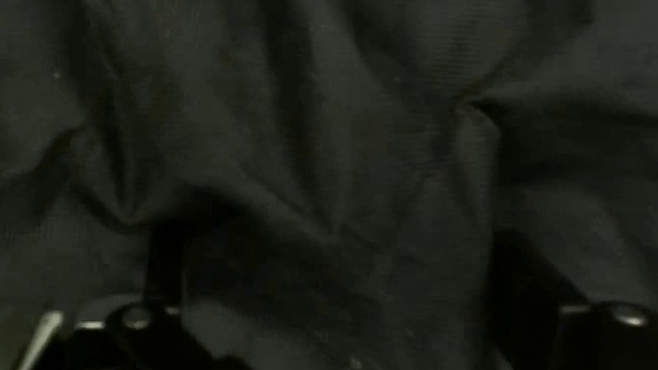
Input: Give me the range from the camera to point x=137, y=231.
A) 161 millimeters B) 322 millimeters C) 641 millimeters
Output: A)
Input: Estimate the camera's range to point x=410, y=349.
A) 265 millimeters B) 169 millimeters
Output: B)
Input: quick check: point x=92, y=320 or point x=19, y=212 closer to cam?
A) point x=19, y=212 B) point x=92, y=320
Output: B)
Input: Estimate depth: point x=598, y=170.
A) 176 millimeters B) 272 millimeters
Output: A)
Input: Camera-to-point x=271, y=348 range?
A) 107 millimeters B) 167 millimeters C) 45 millimeters D) 69 millimeters
Output: B)
Input: How far from the camera would you say point x=495, y=187 is?
A) 340 millimeters B) 174 millimeters C) 89 millimeters D) 46 millimeters
Output: B)
